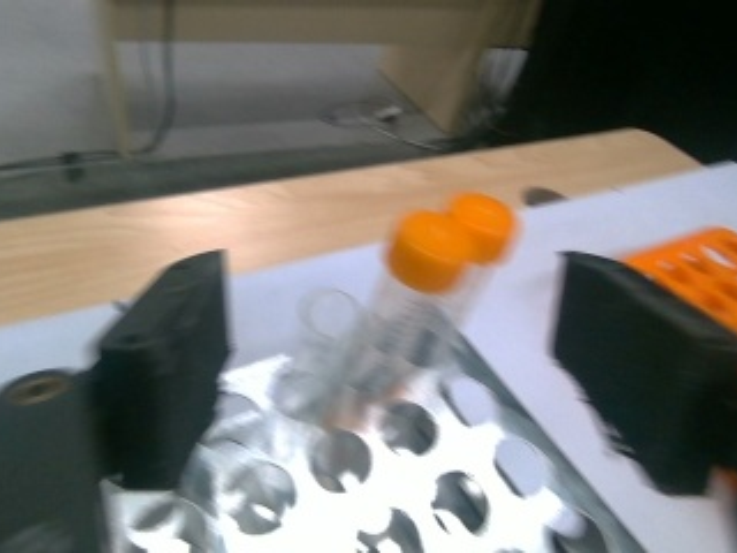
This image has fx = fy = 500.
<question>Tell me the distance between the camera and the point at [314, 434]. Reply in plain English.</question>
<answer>Close to 13.9 centimetres.</answer>
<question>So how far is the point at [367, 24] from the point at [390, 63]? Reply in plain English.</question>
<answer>Roughly 64.2 centimetres in a straight line.</answer>
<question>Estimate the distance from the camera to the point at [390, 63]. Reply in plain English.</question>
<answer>It's 215.7 centimetres away.</answer>
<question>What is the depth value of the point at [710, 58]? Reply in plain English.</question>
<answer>110.2 centimetres, roughly.</answer>
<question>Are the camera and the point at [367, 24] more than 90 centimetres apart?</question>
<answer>Yep.</answer>
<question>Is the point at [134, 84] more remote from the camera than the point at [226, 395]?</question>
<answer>Yep.</answer>
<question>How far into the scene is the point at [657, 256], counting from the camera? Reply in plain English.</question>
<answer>About 28.9 centimetres from the camera.</answer>
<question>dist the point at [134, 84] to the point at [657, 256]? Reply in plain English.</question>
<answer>Estimated: 168.5 centimetres.</answer>
